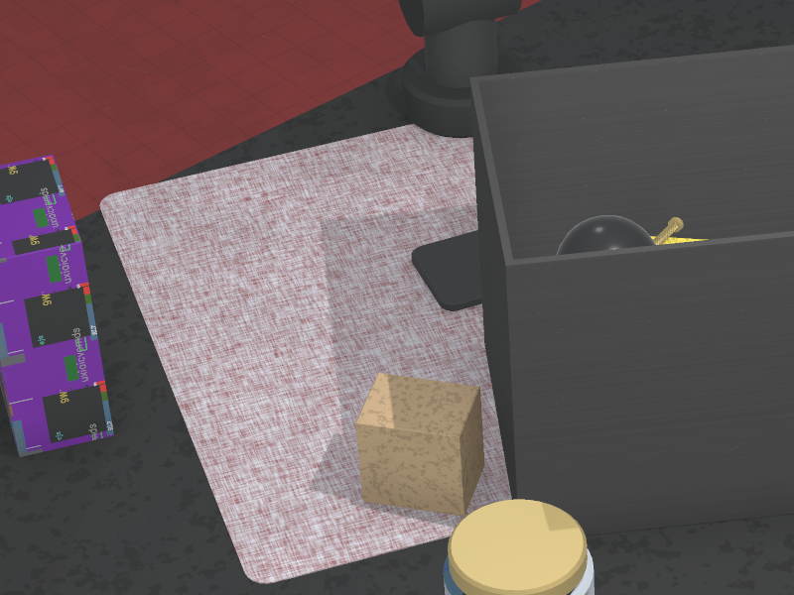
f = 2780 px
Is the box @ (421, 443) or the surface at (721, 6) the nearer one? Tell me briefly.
The box @ (421, 443) is nearer the lens.
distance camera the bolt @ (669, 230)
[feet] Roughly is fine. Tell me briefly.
It's 6 ft away.
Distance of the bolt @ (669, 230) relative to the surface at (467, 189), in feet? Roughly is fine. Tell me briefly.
1 ft
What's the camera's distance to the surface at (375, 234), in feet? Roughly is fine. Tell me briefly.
The depth is 7 ft.
